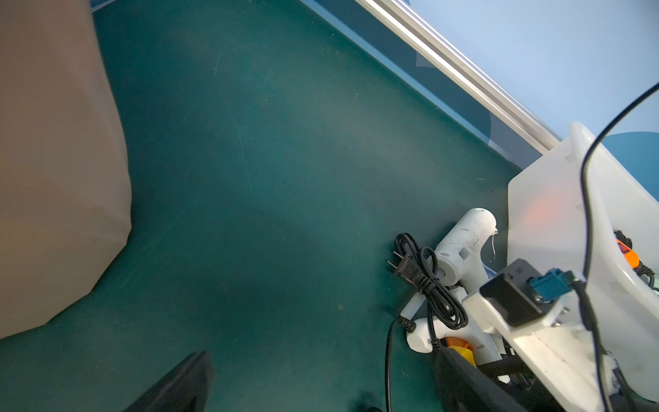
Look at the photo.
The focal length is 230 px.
1. Find which of point column 139, row 186 and point column 493, row 43 lies farther from the camera. Answer in a sentence.
Point column 493, row 43 is further.
2. dist point column 114, row 312 to point column 493, row 43? Use mm. Answer in a sentence.
It's about 590 millimeters.
3. Point column 381, row 363 is how far from the camera? Use mm. Tell me briefly.
Approximately 210 millimeters.
4. Is point column 471, row 343 nearer the camera than point column 276, row 389, or is it the reverse? Tell me briefly.
Closer: point column 276, row 389
5. Camera-wise, point column 114, row 312 or point column 177, row 164, which is closer? Tell me briefly.
Going with point column 114, row 312.
